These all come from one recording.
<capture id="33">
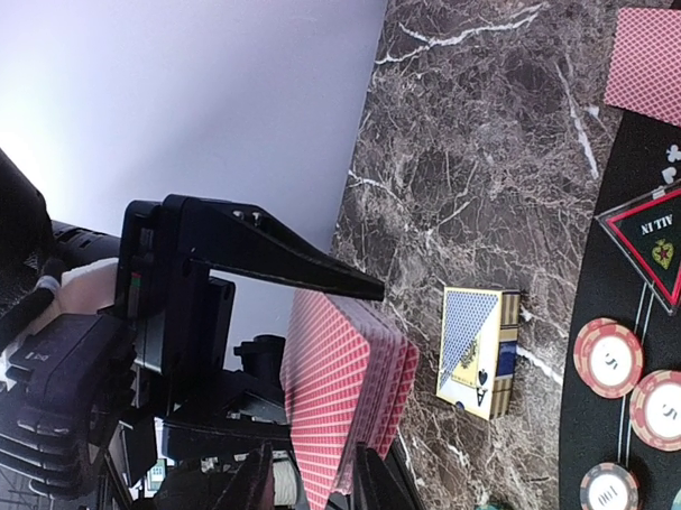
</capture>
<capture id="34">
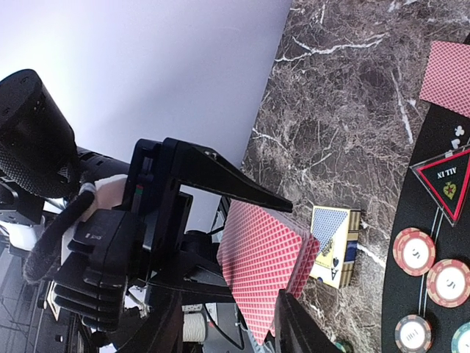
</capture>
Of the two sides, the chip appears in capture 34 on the right.
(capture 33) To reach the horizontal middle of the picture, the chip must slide left.
